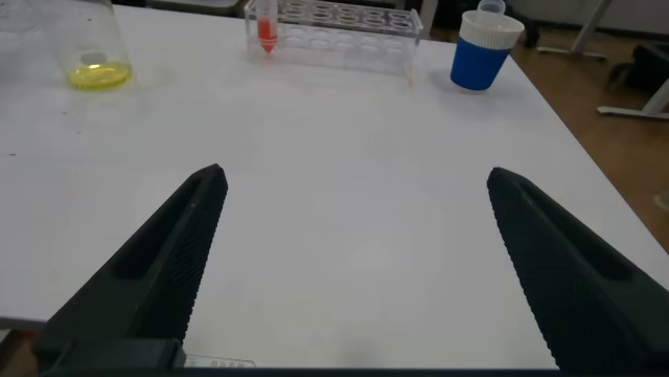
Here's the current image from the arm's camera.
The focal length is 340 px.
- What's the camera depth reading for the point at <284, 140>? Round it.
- Looks like 37 cm.
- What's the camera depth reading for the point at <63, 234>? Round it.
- Looks like 26 cm.
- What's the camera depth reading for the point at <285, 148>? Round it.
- Looks like 36 cm.
